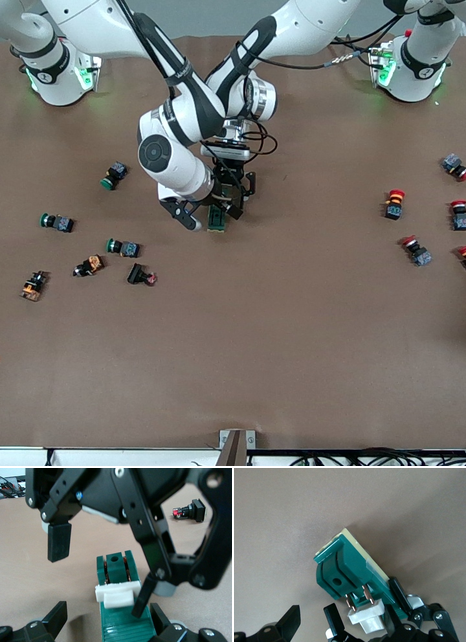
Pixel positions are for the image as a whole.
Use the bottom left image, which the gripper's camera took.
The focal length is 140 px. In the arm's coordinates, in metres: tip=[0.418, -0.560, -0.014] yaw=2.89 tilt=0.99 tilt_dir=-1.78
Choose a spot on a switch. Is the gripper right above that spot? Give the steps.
Switch: at (125, 627)
Spot straight below the gripper: (108, 609)
Gap right in the image ≈ 0.020 m
Gap up in the image ≈ -0.036 m
Image right, in the arm's axes = (cos(yaw), sin(yaw)) = (cos(2.89), sin(2.89)) = (-0.969, 0.249)
Image up, in the arm's axes = (-sin(yaw), cos(yaw)) = (-0.249, -0.969)
Move = gap right × image right + gap up × image up = 0.020 × (-0.969, 0.249) + (-0.036) × (-0.249, -0.969) = (-0.010, 0.040) m
Goal = tip + move = (0.418, -0.560) + (-0.010, 0.040) = (0.408, -0.520) m
Length of the move = √((-0.010)² + 0.040²) = 0.041 m
Lined up (within 0.02 m)? 0.041 ≥ 0.02, so no
